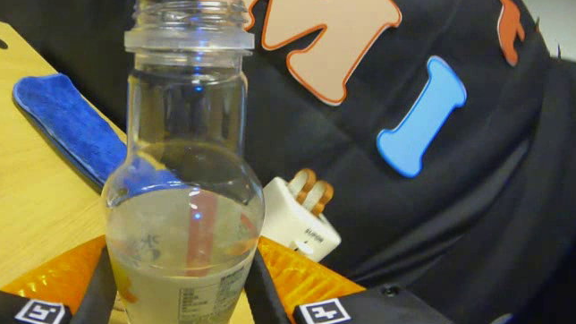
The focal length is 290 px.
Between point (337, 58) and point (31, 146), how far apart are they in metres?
0.568

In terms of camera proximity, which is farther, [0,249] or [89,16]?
[89,16]

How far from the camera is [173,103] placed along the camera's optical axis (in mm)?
78

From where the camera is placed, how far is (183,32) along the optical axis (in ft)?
0.226

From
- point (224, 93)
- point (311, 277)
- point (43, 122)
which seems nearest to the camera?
point (224, 93)

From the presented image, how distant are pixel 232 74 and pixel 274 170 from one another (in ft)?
1.692

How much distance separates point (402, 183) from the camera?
640 millimetres

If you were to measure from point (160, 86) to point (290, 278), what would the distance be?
0.321ft

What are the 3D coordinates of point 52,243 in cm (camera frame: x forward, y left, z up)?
(19.7, 21.0, -10.3)

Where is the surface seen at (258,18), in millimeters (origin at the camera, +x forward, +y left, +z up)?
(500, 40, 317)

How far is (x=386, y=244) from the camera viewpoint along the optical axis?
684mm

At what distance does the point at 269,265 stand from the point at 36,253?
214mm

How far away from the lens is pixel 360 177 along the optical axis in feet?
2.041

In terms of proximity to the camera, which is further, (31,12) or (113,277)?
(31,12)

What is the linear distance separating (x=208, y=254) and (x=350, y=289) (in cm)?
5.8

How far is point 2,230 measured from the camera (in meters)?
0.151

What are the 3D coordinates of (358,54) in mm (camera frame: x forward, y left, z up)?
(549, -160, 238)

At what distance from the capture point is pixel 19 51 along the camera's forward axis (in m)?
0.386

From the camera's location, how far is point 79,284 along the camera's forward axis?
7.9 centimetres

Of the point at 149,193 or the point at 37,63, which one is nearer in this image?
the point at 149,193

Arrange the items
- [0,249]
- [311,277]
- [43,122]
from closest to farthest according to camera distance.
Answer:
1. [311,277]
2. [0,249]
3. [43,122]

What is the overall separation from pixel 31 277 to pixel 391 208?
0.682m

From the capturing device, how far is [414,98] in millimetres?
594
